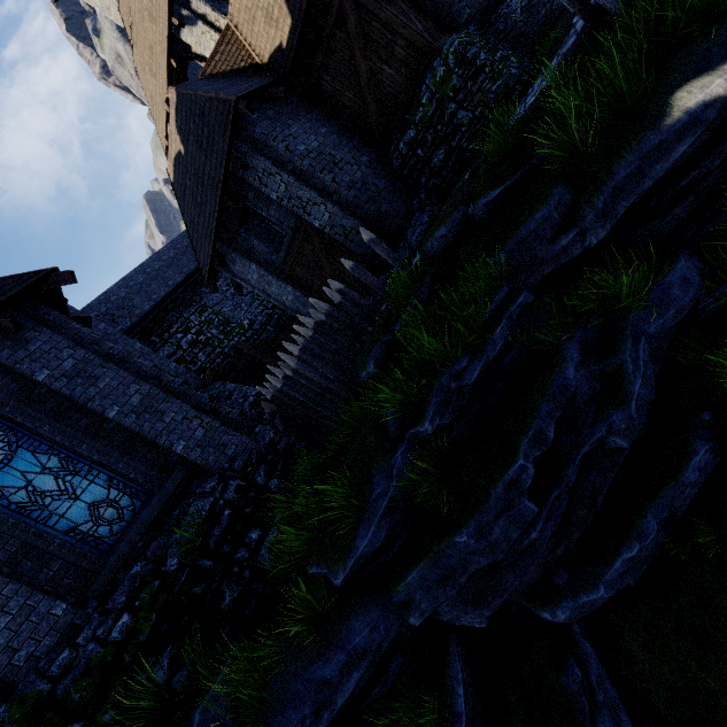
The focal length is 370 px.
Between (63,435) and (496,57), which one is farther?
(496,57)

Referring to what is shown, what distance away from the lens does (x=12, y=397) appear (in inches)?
279

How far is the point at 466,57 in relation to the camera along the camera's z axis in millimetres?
9223

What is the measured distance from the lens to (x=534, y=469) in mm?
4546

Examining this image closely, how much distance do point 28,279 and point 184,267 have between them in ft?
58.5

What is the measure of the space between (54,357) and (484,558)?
347 inches

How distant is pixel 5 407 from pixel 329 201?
8819 millimetres

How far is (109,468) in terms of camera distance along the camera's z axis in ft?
24.7

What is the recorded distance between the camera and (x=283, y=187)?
10.8 m

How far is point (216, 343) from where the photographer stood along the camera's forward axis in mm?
23339

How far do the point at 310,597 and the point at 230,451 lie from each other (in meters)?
3.65

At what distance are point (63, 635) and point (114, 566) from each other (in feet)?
3.37

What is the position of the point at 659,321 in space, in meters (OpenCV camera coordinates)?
(4.19, -0.60, 5.21)

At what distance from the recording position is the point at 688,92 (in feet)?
15.1

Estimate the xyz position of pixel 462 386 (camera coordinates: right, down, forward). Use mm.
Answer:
(1433, 331, 5343)

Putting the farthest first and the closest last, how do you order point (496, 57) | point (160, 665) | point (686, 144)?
point (496, 57) > point (160, 665) > point (686, 144)

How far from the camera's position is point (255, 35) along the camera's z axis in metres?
11.6

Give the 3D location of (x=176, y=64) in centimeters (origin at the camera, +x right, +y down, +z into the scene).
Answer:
(-743, -1185, 1453)

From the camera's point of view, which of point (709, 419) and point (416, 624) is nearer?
point (416, 624)

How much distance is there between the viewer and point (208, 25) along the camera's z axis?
1370 cm

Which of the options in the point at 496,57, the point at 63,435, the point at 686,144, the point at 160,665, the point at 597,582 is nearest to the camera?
the point at 686,144

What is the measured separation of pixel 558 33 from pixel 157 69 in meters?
15.8

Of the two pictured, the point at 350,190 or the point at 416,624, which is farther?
the point at 350,190
